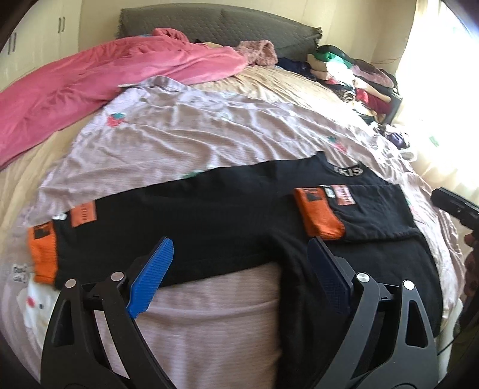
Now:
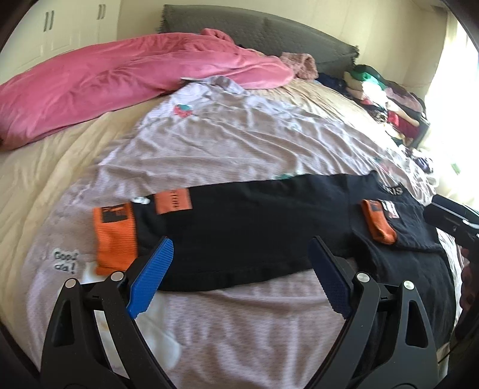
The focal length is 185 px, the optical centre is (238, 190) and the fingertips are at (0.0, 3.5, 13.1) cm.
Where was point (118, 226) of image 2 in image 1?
[44, 241]
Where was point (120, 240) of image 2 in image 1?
[46, 253]
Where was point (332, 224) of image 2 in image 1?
[240, 225]
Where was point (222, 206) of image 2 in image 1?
[119, 214]
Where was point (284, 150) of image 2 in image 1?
[201, 144]
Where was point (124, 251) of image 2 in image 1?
[49, 261]
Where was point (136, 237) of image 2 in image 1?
[56, 249]
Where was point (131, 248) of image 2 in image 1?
[54, 259]
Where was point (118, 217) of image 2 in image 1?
[44, 233]
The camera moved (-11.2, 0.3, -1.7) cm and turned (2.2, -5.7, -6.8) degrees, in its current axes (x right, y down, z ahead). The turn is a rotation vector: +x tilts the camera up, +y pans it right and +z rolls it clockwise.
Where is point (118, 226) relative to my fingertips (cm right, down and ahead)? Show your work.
Match in image 1: (44, 241)
Lens distortion: too large to triangulate
Depth ≈ 16.5 cm
Right of the camera ≈ -12.9 cm
Down from the camera ≈ 3.9 cm
Offset = (right, down, depth) - fingertips = (-12.9, 3.9, 16.5) - (0.0, 3.5, 13.1) = (-12.9, 0.4, 3.4) cm
Between the fingers? no
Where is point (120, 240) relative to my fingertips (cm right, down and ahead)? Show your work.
Match in image 1: (46, 253)
Lens distortion: too large to triangulate
Depth ≈ 15.9 cm
Right of the camera ≈ -12.4 cm
Down from the camera ≈ 5.3 cm
Offset = (right, down, depth) - fingertips = (-12.4, 5.3, 15.9) - (0.0, 3.5, 13.1) = (-12.4, 1.8, 2.8) cm
Between the fingers? no
